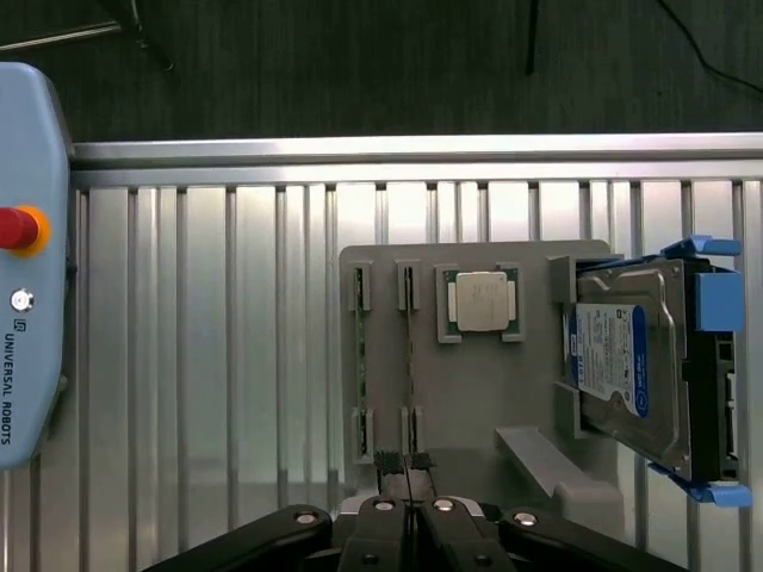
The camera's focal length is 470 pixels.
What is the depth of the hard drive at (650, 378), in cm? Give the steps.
Physical size ~ 10.2 cm
Opposite edges: (646, 260), (654, 463)
Apparent size = sqrt((654 - 646)**2 + (463 - 260)**2) = 203 px
Distance = focal length * physical size / apparent size = 470 * 10.2 / 203 = 23.6 cm
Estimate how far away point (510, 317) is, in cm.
34.6
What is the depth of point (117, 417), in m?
0.368
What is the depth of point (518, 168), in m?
0.368
